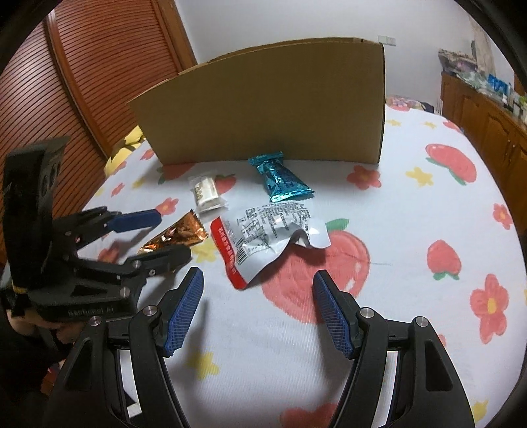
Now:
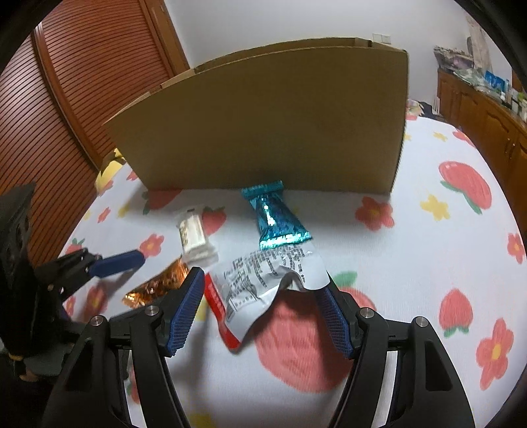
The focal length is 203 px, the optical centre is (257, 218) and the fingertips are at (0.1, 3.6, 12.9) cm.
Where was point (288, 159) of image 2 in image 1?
[289, 132]
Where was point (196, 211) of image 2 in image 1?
[209, 175]
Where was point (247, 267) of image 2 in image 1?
[261, 218]
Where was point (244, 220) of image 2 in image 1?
[252, 182]
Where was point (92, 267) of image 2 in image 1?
[110, 222]
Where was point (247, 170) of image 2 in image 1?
[254, 142]
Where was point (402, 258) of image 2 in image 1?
[389, 211]
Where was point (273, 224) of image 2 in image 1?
[280, 182]
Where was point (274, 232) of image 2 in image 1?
[282, 189]
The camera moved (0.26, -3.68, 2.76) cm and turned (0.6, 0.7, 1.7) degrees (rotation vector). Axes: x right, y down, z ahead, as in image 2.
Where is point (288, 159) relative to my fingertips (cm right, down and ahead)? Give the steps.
In image 1: (289, 132)
Lens distortion: too large to triangulate
Estimated depth ≈ 16.1 cm
Right of the camera ≈ 2.5 cm
Down from the camera ≈ -4.9 cm
From the fingertips = (right, down, depth) − fingertips = (2.5, -4.9, 16.1) − (0.1, 3.6, 12.9) = (2.4, -8.5, 3.2) cm
Between the fingers? no
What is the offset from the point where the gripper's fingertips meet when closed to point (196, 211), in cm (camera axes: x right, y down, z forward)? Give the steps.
In image 1: (209, 175)
Lens distortion: small
Corrected for the turn = (209, 175) rotated by (-0.6, -0.7, -1.7) degrees = (205, 179)
Parallax in y = 179 − 211 = -32 px
Pixels from centre = 179 − 218 = -39 px
Depth = (focal length × move down − pixels from centre × move ahead) / parallax = (203 × (-3.68) − (-39) × 2.76) / (-32) = (-747.04 − (-107.64)) / (-32) = -639.4 / (-32) = 20.0 cm
Right of the camera ≈ -6.3 cm
Down from the camera ≈ -0.7 cm
From the fingertips = (right, down, depth) − fingertips = (-6.3, -0.7, 20.0) − (0.1, 3.6, 12.9) = (-6.4, -4.3, 7.1) cm
Between the fingers? no
